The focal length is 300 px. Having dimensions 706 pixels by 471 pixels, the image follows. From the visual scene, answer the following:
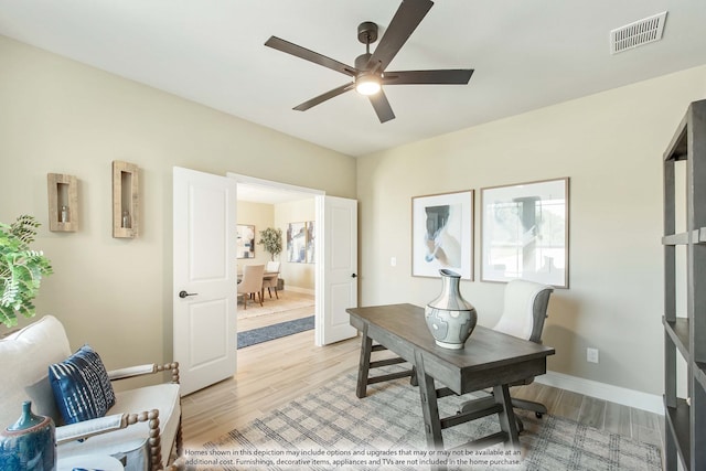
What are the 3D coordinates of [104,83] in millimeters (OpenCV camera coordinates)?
(-1920, -1175, 2352)

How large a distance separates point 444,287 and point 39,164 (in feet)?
9.12

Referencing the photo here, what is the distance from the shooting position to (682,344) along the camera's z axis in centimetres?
121

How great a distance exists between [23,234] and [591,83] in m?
4.02

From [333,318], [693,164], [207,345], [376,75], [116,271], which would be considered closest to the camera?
[693,164]

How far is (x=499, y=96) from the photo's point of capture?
2.72m

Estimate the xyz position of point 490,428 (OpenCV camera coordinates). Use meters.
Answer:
(0.99, 1.39, 2.19)

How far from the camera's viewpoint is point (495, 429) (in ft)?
7.13

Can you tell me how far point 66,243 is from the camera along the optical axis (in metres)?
2.15

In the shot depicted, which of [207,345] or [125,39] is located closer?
[125,39]

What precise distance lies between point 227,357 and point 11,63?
2723 mm

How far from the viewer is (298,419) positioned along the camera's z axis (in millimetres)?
2293

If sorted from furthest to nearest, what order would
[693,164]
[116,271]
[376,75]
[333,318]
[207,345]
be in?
[333,318], [207,345], [116,271], [376,75], [693,164]

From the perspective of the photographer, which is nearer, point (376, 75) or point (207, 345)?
point (376, 75)

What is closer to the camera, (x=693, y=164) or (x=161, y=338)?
(x=693, y=164)

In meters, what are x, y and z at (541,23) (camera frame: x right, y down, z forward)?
(1.12, -1.26, 1.81)

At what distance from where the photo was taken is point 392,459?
188cm

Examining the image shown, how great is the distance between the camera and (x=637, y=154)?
2486 millimetres

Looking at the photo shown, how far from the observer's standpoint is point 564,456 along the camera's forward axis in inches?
74.9

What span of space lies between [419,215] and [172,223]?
2.72m

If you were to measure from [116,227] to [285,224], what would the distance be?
20.4ft

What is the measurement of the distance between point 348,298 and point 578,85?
3.39m

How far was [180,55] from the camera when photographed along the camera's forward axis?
7.07 feet
